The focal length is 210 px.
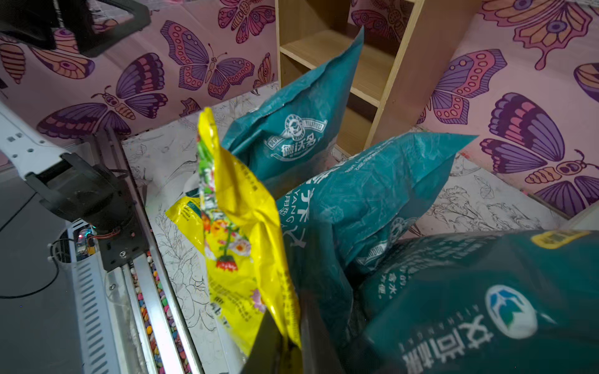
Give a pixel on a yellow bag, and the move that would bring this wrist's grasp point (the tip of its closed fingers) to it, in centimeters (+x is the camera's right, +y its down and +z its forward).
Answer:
(236, 226), offset (-2.3, -3.5, -1.5)

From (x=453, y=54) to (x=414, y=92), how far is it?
0.170 metres

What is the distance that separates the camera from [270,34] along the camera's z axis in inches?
28.62

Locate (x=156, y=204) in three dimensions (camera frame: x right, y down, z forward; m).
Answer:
(-0.299, 0.042, 0.457)

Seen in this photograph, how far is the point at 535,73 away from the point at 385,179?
1.757ft

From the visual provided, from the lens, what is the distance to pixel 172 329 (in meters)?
0.330

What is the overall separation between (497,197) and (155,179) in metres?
0.794

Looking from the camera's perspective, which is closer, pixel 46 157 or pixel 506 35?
pixel 46 157

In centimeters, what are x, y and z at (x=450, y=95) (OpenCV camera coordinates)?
(41.1, -21.6, 55.2)

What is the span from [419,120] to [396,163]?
0.585 meters

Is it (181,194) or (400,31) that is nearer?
(181,194)

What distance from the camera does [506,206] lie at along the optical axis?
469mm

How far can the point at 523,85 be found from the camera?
443 mm

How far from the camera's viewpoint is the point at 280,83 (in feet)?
1.951

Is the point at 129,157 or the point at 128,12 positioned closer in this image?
the point at 128,12

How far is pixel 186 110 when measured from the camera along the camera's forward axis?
700 mm

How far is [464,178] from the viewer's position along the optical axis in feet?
1.684

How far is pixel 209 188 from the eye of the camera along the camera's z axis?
80 millimetres
